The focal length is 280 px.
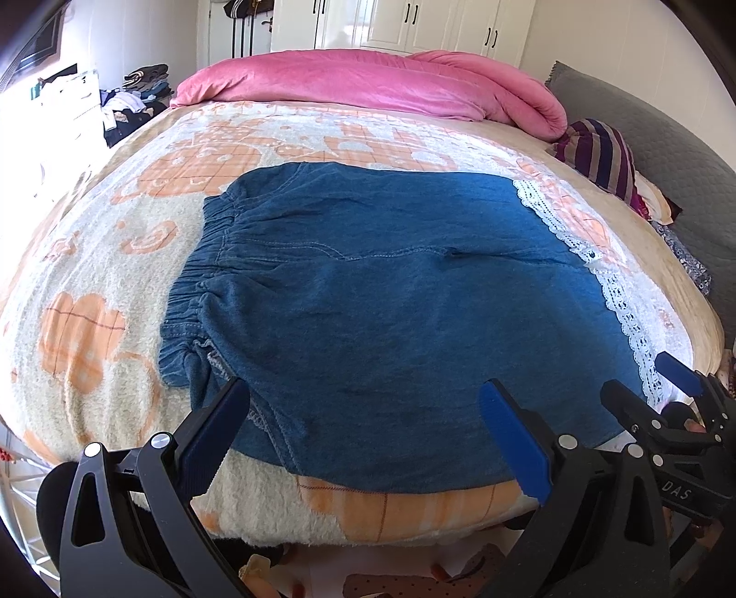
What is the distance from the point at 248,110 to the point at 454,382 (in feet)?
2.454

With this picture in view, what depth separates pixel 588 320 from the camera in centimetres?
23.1

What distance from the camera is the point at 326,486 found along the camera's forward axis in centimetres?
13.0

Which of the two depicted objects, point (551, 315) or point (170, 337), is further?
point (551, 315)

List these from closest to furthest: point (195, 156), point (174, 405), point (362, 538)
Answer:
1. point (362, 538)
2. point (174, 405)
3. point (195, 156)

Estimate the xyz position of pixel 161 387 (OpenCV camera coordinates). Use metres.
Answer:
(-0.137, 0.057, 0.146)

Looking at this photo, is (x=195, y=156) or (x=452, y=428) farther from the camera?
(x=195, y=156)

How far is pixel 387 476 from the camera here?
0.430 ft

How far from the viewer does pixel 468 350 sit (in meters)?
0.191

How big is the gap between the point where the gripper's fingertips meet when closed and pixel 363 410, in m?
0.034

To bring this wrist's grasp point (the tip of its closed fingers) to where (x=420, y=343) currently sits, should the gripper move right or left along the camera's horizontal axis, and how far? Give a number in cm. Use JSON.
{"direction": "right", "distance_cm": 3.7}

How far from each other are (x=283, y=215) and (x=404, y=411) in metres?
0.192

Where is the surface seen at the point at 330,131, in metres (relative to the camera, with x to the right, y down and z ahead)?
(-0.071, -0.345, 0.489)

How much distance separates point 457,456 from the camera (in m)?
0.142

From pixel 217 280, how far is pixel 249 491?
14.1 centimetres

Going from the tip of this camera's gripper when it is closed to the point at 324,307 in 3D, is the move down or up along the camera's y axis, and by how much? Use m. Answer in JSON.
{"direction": "up", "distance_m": 0.032}

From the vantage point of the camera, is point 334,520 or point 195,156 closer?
point 334,520

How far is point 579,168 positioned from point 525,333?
1.029 m

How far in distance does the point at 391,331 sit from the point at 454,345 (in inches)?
1.87

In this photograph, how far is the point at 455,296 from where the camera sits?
218mm

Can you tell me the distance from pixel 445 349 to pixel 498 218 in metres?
0.206

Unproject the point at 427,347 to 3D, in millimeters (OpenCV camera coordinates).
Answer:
(42, 31, 186)

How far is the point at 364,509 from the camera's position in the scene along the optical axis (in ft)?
0.410

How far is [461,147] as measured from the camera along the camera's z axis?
546 millimetres

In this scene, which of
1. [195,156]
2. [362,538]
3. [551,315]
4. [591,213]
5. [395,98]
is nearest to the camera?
[362,538]

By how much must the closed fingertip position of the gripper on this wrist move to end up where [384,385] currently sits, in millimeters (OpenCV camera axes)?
(12, 15, 34)

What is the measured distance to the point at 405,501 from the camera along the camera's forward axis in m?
0.129
